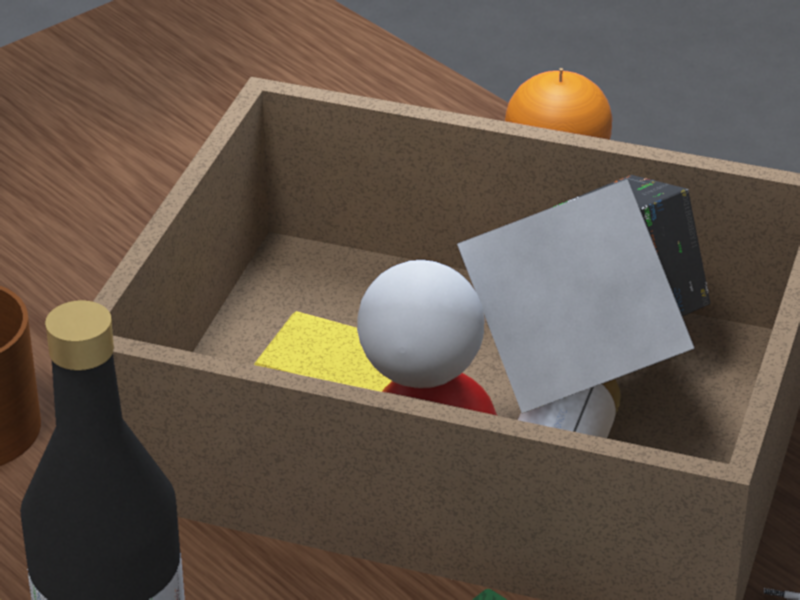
Under 0.8 metres from the camera, the bottle at (96, 482)?
a. Yes b. No
b. No
From the camera, how far is the tile at (575, 296)?
a. 0.91 metres b. 2.06 metres c. 0.61 metres d. 1.37 metres
d. 1.37 metres
Between the spot at pixel (113, 598) and the ball at (420, 324), which is further from where the shot was taken?
a. the spot at pixel (113, 598) b. the ball at (420, 324)
b. the ball at (420, 324)
Depth to the spot at pixel (633, 426), please.
a. 2.67 metres b. 0.44 metres c. 1.47 metres d. 0.81 metres
c. 1.47 metres
Say the depth of the spot at pixel (164, 226).
a. 1.44 metres b. 0.83 metres
a. 1.44 metres
The ball at (420, 324) to the bottle at (96, 482), how far?
a. 0.42 metres b. 0.28 metres
b. 0.28 metres
Using depth, how far is the tile at (575, 296) from the spot at pixel (164, 226)?
a. 0.38 metres b. 0.26 metres
b. 0.26 metres
distance camera the spot at pixel (307, 356)
a. 0.75 metres b. 2.93 metres c. 5.80 metres d. 1.48 metres
d. 1.48 metres
